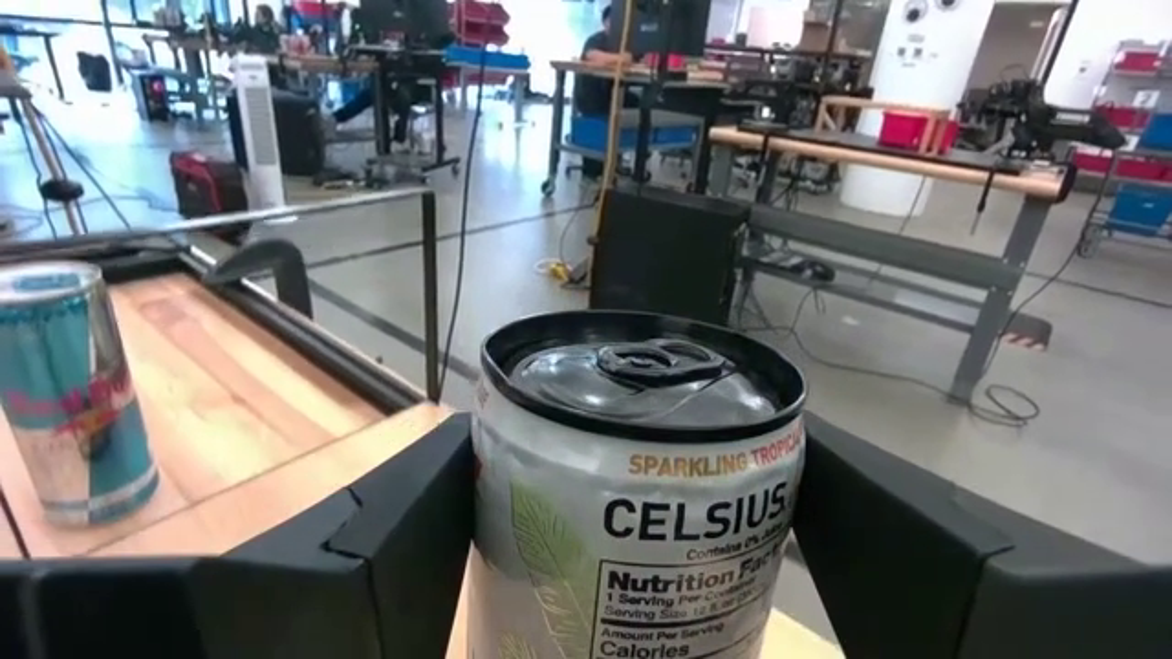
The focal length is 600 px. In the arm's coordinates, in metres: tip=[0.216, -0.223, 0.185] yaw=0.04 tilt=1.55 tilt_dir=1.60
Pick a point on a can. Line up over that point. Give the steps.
Can: pixel (641, 436)
Spot straight below the gripper: (639, 434)
Gap right in the image: about -0.005 m
Gap up in the image: about -0.030 m
Image right, in the arm's axes = (cos(yaw), sin(yaw)) = (cos(0.04), sin(0.04)) = (0.999, 0.040)
Image up, in the arm's axes = (-sin(yaw), cos(yaw)) = (-0.040, 0.999)
Move = gap right * image right + gap up * image up = -0.005 * (0.999, 0.040) + (-0.030) * (-0.040, 0.999) = (-0.004, -0.030) m
New position = tip + move = (0.216, -0.223) + (-0.004, -0.030) = (0.212, -0.253) m
Length of the move = sqrt((-0.004)^2 + (-0.030)^2) = 0.030 m
Lined up before moving (within 0.02 m)? 0.030 >= 0.02, so no
